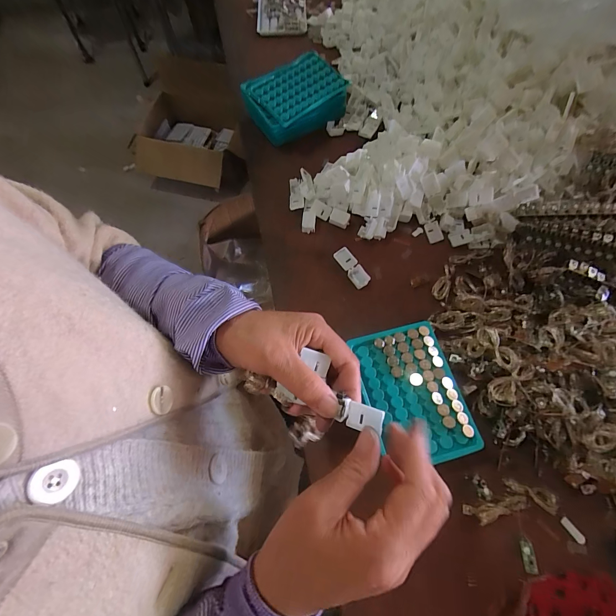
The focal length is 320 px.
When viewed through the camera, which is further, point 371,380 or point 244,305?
point 371,380

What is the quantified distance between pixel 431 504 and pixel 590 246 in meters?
0.342

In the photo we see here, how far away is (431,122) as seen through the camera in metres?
0.480

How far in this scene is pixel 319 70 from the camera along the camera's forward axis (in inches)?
18.93

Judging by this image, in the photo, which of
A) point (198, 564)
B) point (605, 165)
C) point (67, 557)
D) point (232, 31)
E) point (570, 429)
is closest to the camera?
point (67, 557)

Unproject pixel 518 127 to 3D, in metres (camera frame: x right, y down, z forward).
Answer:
(0.275, -0.236, 0.420)

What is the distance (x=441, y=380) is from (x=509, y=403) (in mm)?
65

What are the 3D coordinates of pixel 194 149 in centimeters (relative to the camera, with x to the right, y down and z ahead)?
(-48.3, -67.1, 134.4)

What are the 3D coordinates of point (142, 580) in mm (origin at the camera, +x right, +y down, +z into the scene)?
(-100, 166, 187)

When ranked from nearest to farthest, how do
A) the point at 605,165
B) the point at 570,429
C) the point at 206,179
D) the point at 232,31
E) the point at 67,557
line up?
1. the point at 67,557
2. the point at 570,429
3. the point at 605,165
4. the point at 232,31
5. the point at 206,179

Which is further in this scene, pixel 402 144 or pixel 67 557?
pixel 402 144

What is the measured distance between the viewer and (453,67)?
53.5cm

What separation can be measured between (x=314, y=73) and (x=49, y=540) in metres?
0.590

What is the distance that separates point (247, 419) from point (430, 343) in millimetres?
227

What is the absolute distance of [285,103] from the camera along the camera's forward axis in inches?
18.02

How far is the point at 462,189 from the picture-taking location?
1.395ft

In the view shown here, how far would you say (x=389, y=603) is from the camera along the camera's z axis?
0.262 meters

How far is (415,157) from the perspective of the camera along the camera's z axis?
42.8 cm

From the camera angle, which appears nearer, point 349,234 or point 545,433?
point 545,433

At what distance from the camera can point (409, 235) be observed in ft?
1.432

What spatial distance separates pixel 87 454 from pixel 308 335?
16.8 cm

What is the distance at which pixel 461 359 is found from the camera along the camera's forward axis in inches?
13.20

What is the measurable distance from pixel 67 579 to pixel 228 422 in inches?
7.26
